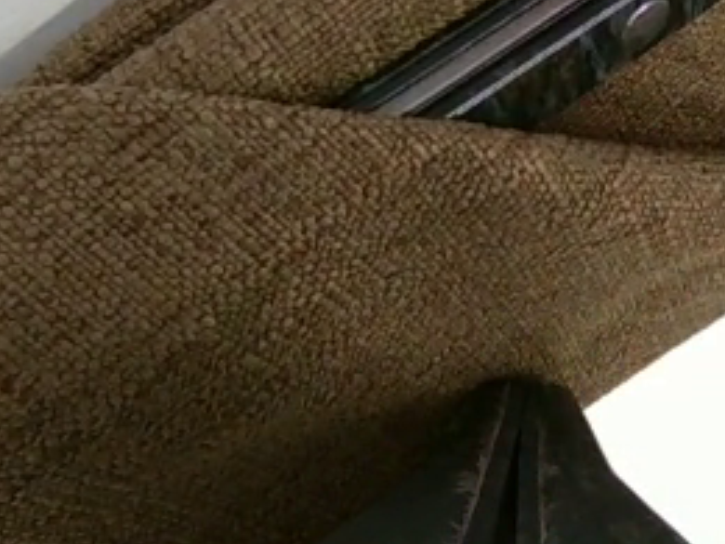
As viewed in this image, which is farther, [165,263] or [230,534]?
[230,534]

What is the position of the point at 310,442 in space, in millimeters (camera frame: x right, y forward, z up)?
(-6, 129, -20)

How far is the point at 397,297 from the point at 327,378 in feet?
0.040

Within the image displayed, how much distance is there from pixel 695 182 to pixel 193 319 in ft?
0.189

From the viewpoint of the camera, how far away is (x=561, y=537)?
8.7 centimetres

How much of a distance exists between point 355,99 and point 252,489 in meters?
0.048

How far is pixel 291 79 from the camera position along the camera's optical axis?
0.108 m

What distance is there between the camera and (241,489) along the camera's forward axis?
0.426 ft

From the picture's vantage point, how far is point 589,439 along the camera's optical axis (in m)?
0.114

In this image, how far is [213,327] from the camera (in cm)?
11.3

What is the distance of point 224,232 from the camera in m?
0.108

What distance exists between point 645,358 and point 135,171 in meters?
0.074

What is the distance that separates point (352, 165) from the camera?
0.109 metres

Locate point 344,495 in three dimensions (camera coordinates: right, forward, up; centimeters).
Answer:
(-0.2, 13.7, -2.7)

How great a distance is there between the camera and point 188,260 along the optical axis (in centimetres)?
10.9

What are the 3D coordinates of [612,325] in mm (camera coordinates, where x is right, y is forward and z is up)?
(32, 136, -7)

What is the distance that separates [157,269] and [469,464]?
0.035 metres

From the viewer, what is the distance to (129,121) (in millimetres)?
103

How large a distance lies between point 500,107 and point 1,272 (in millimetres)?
50
